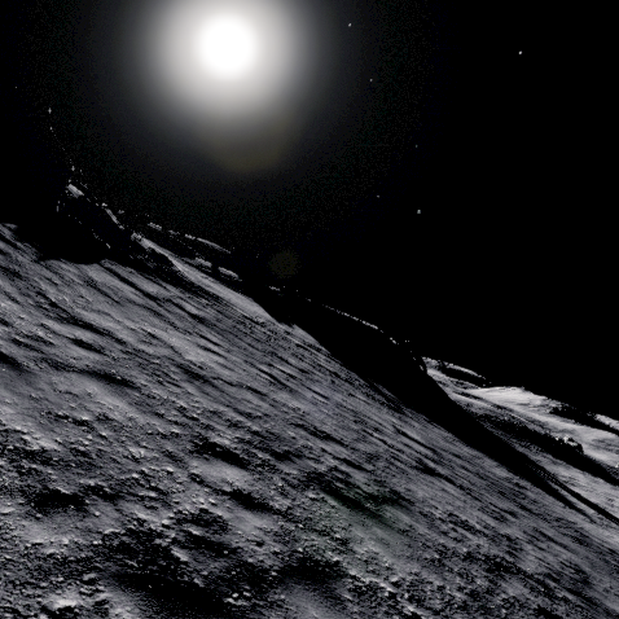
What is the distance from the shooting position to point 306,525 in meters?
5.49

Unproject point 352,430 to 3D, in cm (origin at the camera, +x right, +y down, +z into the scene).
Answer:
(121, 349, 1168)

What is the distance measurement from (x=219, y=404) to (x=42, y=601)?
17.4 ft

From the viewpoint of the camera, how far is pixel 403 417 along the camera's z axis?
751 inches

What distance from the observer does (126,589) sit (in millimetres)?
3127

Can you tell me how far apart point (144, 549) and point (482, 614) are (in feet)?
16.3

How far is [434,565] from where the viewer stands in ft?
21.0

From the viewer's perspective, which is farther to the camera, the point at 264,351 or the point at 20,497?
the point at 264,351

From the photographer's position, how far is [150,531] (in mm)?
3850

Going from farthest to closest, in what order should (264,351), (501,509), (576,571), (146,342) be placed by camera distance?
(264,351) → (501,509) → (576,571) → (146,342)

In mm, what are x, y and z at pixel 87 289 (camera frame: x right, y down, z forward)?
(-5634, -464, 10368)

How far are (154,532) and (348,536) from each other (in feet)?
9.94

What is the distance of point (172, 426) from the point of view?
6.10 meters

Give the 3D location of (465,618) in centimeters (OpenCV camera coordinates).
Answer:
(206, 413, 542)

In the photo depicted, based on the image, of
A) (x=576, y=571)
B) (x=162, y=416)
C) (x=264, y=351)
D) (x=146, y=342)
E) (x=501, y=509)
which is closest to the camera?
(x=162, y=416)

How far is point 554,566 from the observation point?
32.0 ft

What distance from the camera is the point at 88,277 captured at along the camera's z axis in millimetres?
11277

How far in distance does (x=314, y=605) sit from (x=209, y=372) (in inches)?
244

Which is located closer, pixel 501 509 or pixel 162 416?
pixel 162 416

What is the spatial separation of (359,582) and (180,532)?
232 centimetres

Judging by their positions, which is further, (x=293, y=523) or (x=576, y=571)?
(x=576, y=571)

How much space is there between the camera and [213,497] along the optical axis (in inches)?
194

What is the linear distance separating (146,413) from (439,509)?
6.81 m
